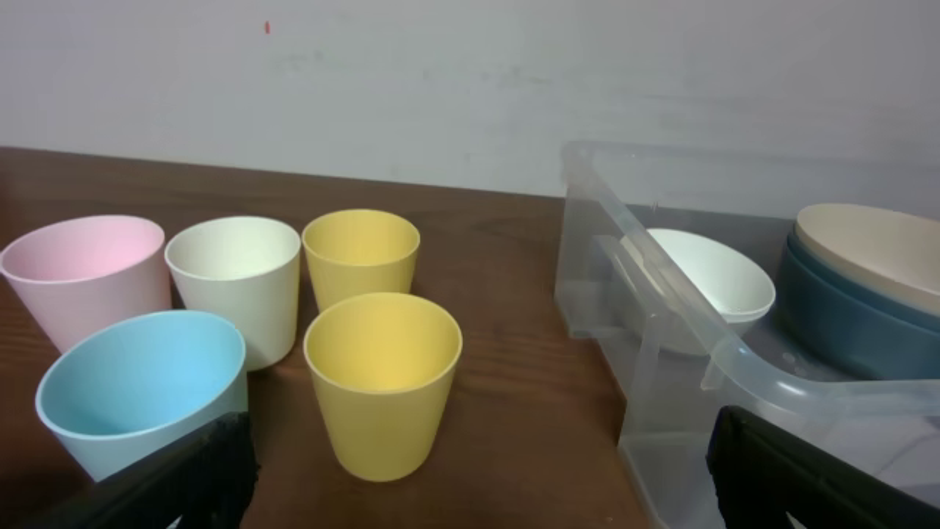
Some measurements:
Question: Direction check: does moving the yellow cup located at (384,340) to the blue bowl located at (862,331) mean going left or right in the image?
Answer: right

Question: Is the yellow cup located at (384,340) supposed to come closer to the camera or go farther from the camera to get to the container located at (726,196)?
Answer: farther

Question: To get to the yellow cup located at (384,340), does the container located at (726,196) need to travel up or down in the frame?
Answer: down

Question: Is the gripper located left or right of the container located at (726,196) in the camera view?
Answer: left

